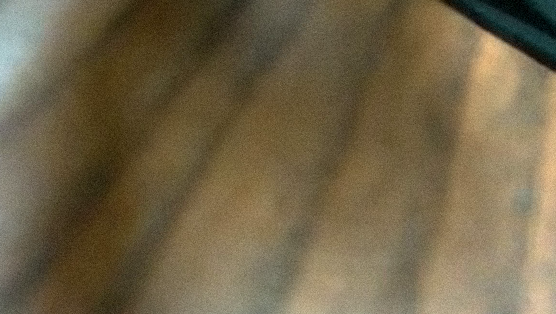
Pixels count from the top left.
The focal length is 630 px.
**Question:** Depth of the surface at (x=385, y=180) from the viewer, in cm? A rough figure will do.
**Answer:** 7 centimetres.

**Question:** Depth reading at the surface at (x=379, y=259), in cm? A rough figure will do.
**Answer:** 6 centimetres.

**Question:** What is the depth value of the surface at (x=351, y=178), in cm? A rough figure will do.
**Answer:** 7 centimetres.

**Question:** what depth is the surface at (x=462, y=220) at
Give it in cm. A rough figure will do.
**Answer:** 7 centimetres.

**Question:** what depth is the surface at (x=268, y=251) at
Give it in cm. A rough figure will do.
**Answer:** 6 centimetres.

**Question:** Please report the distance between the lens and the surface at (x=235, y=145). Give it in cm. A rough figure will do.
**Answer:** 7 centimetres.

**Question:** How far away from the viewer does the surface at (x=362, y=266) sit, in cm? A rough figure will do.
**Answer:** 6 centimetres.

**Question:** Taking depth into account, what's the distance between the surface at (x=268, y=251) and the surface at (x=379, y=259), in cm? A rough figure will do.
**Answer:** 1 centimetre.

